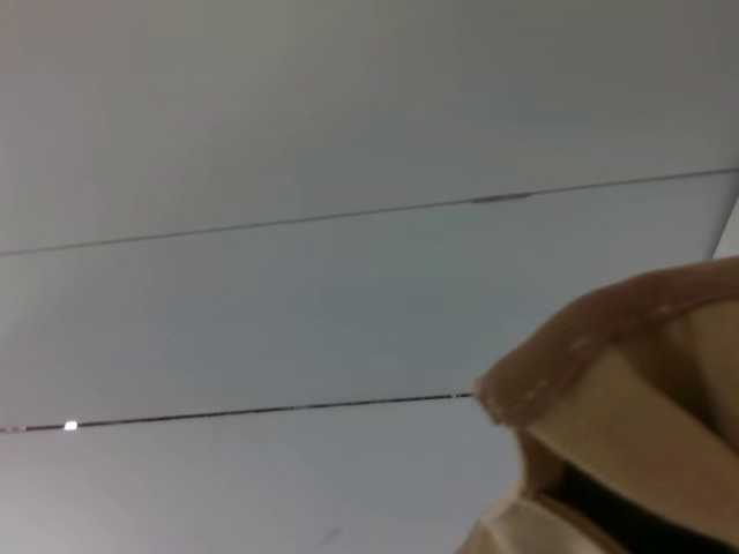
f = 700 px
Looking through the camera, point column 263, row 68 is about 48 centimetres away.
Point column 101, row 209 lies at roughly 60 centimetres from the camera.
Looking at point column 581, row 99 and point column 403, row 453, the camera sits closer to point column 581, row 99.
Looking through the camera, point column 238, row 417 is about 95 centimetres away.
